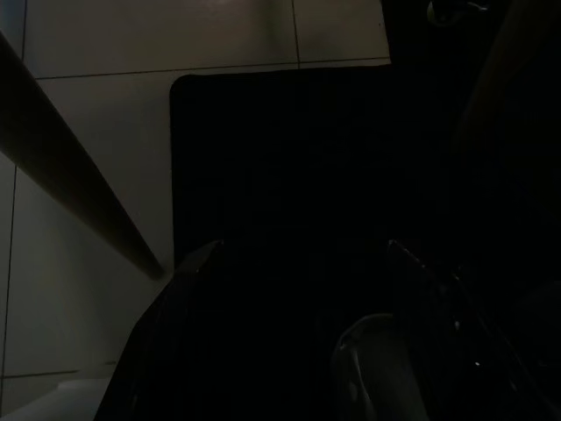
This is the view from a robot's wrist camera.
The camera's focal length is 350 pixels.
### Figure out whether the point at (31,147) or the point at (5,178) is nearer the camera.
the point at (31,147)

### The point at (153,98) — depth?
about 72.3 centimeters

### Distance of the point at (57,198) from the lens?
about 36.0 centimeters

### Camera-to-point at (173,242) range?
about 66.2 centimeters

